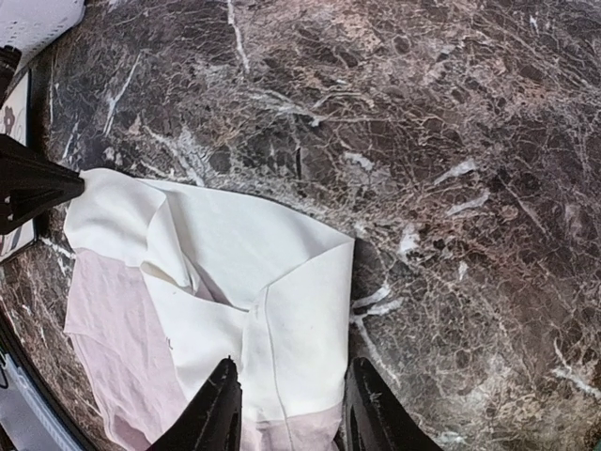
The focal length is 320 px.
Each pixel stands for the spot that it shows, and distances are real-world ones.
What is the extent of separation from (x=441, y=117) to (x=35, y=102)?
0.414 metres

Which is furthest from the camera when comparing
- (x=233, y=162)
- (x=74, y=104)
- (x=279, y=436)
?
(x=74, y=104)

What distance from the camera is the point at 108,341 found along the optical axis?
0.236 m

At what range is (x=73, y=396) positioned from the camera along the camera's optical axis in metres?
0.280

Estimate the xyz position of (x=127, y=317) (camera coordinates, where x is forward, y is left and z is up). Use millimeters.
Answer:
(222, 129, -72)

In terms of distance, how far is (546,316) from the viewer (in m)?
0.124

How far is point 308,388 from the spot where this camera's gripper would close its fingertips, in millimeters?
61

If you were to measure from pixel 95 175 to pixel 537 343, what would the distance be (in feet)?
1.022

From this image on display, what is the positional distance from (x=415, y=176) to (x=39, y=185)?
0.242 metres

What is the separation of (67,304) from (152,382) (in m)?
0.131

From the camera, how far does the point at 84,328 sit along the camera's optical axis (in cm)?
24.5

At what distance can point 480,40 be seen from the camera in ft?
0.420

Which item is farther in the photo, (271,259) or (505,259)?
(271,259)

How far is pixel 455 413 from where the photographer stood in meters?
0.142

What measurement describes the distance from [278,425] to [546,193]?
0.593 ft

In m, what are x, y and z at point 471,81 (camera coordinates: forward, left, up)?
(0.132, -0.090, 0.072)

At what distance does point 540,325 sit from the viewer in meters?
0.125

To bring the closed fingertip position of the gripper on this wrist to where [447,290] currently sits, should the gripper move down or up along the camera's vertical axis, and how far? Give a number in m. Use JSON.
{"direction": "up", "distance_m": 0.020}

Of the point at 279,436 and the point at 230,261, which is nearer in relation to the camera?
the point at 279,436

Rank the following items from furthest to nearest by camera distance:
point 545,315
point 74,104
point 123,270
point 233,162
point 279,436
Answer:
point 74,104 → point 123,270 → point 233,162 → point 279,436 → point 545,315

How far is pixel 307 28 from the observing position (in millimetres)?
161

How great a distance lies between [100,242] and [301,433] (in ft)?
0.641

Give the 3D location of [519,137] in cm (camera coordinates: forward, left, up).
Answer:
(12.6, -11.1, 4.3)

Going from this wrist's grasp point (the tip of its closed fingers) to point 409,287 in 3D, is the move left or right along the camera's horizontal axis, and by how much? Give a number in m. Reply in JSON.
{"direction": "right", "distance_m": 0.058}

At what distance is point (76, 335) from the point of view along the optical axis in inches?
10.07

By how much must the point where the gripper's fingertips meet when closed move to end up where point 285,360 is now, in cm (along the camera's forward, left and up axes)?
(5.8, 0.3, -1.5)

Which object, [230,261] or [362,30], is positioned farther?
[230,261]
